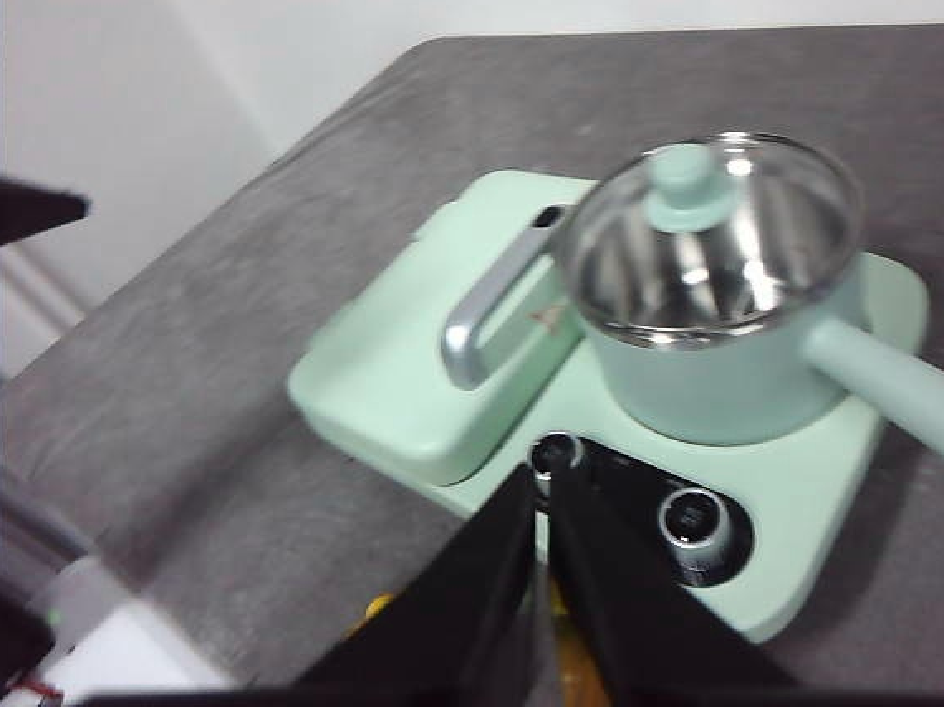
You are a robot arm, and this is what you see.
From one end to the other, the lid at column 721, row 230 is roughly 15.4 cm.
The lid at column 721, row 230 has a depth from the camera of 38.5 cm.
